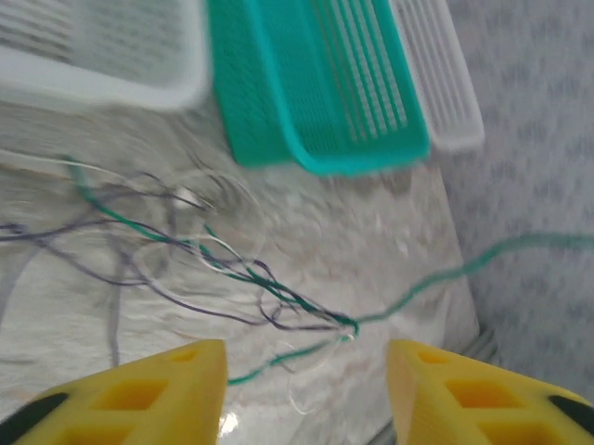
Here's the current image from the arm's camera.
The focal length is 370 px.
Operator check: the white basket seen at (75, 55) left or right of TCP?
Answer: left
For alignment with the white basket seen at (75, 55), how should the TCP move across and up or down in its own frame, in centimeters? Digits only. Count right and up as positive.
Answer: (-16.9, 6.9)
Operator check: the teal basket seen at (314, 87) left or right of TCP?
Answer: right
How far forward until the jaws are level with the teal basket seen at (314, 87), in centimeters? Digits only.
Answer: 43.6
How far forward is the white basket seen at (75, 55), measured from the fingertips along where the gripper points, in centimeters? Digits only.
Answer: 21.9
